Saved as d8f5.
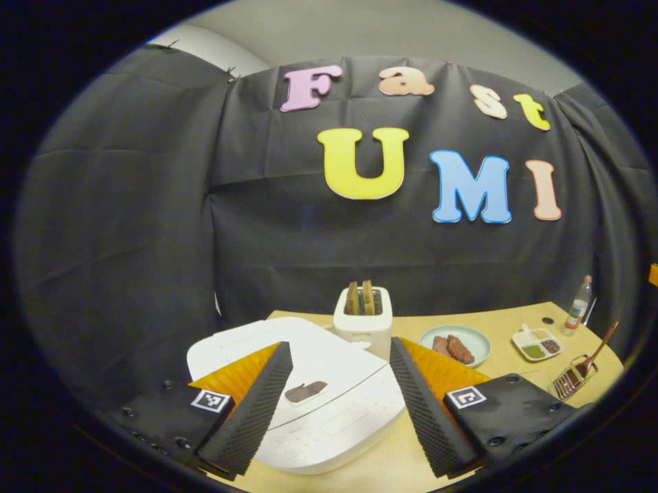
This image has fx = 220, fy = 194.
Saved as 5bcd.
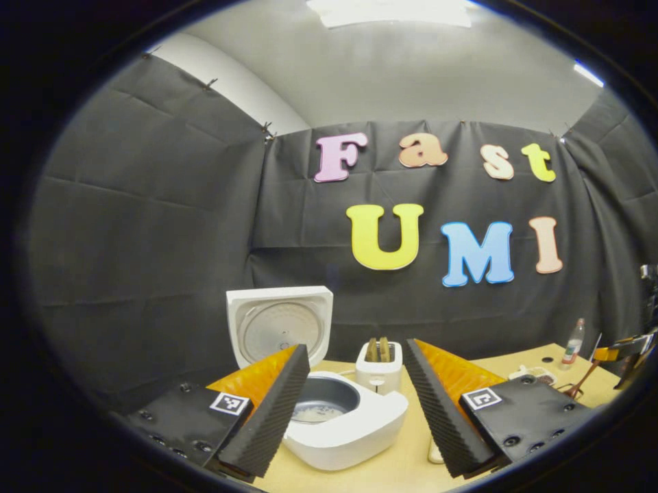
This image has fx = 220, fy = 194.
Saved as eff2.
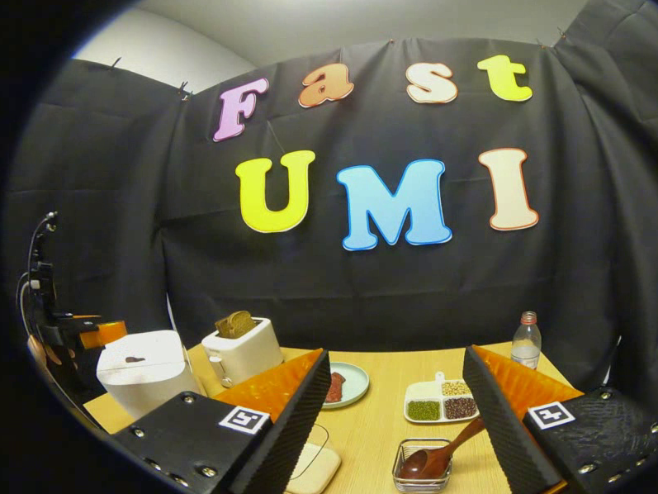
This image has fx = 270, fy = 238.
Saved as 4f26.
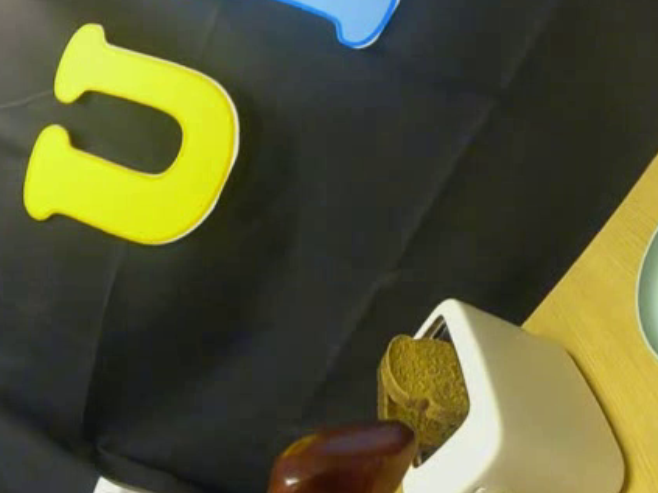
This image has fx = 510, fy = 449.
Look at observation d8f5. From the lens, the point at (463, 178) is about 0.427 meters away.
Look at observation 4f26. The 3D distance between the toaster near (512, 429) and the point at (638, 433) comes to 0.160 meters.
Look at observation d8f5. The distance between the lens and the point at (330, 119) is 0.455 meters.
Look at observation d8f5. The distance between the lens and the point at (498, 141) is 0.383 meters.
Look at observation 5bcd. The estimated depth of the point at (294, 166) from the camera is 0.667 meters.
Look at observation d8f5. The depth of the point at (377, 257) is 0.509 meters.
